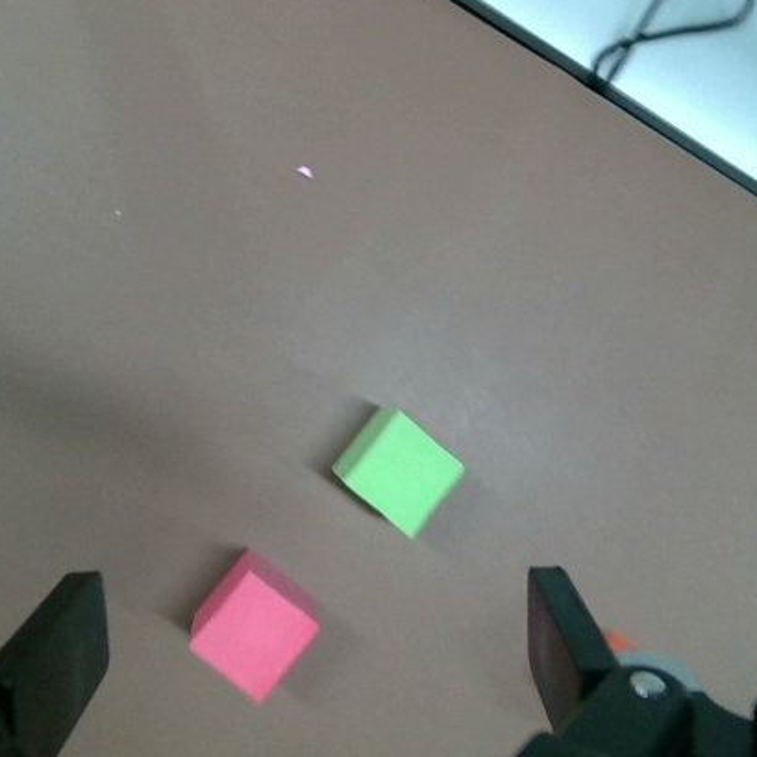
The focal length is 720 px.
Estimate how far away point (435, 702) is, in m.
0.518
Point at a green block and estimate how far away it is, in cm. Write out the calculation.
Pixel: (400, 471)
Endpoints: (358, 436), (440, 502)
Size in pixels = √((440 − 358)² + (502 − 436)²) = 105 px
Real size ≈ 7.1 cm
Depth = focal length × real size ÷ size in pixels = 720 × 7.1 ÷ 105 = 48.7 cm
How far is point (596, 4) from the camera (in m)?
0.565
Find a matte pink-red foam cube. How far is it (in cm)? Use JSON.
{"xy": [256, 622], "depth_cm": 44.9}
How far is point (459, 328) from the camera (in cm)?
54.5
